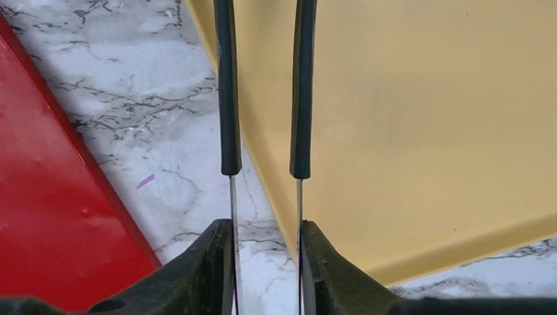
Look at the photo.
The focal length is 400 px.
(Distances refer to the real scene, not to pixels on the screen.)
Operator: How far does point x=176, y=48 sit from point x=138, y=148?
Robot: 5.4 centimeters
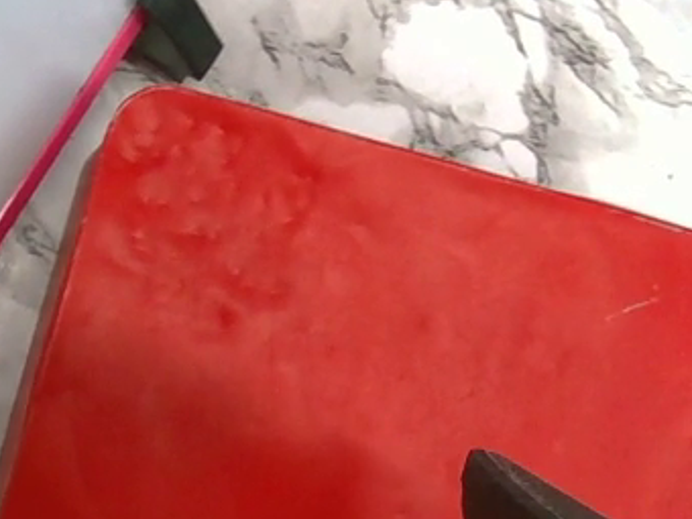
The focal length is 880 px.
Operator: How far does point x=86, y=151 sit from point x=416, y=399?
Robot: 12.7 centimeters
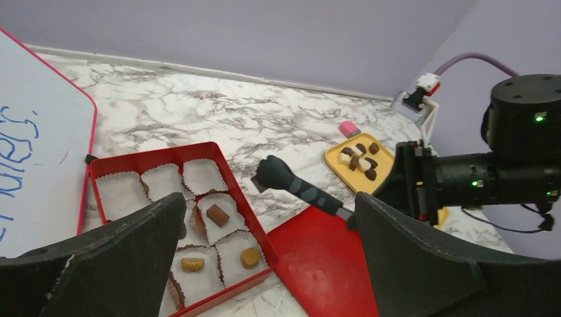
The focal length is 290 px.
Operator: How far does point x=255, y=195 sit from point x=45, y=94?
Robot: 36.3 centimeters
